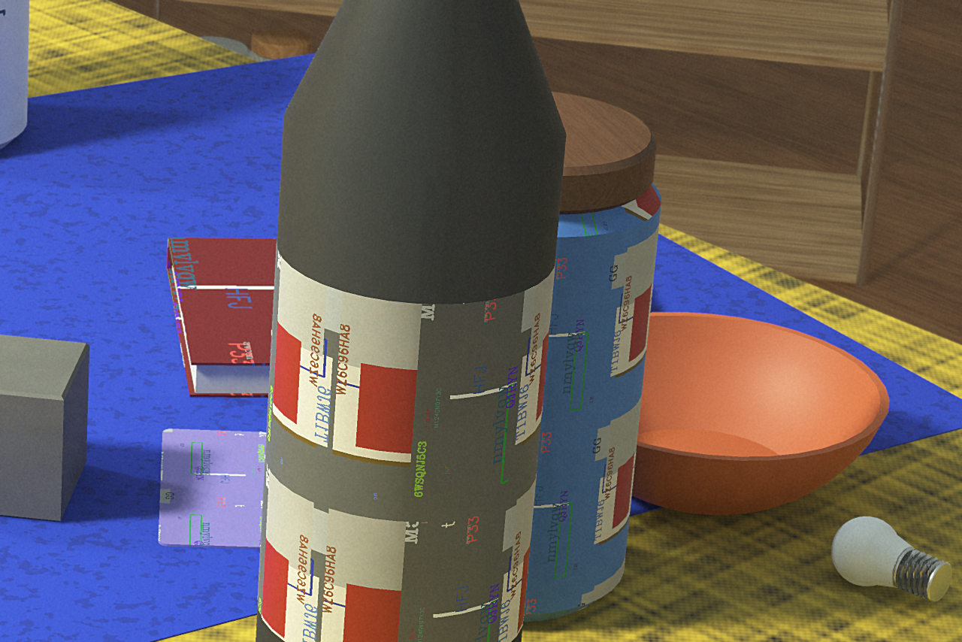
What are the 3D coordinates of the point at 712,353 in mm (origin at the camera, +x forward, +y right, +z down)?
(1177, 82, 11)

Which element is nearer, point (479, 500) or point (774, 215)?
point (479, 500)

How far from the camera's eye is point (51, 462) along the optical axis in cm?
106.5

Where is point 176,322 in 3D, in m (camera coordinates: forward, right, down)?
(1.226, -0.111, 0.000)

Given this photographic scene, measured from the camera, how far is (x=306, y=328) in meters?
0.89

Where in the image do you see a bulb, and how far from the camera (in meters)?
[887, 560], 1.061 meters

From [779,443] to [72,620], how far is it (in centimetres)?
27.1

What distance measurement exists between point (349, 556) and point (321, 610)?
0.79 inches

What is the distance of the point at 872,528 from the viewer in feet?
3.50

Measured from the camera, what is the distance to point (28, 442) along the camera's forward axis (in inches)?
41.85

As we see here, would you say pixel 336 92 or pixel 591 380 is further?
pixel 591 380

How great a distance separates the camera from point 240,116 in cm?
143.8

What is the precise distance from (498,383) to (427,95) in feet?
0.27

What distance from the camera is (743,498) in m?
1.09

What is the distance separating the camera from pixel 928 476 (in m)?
1.16

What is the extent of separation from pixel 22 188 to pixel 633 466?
392 mm

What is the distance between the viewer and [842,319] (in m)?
1.28

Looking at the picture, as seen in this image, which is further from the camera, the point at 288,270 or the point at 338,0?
the point at 338,0
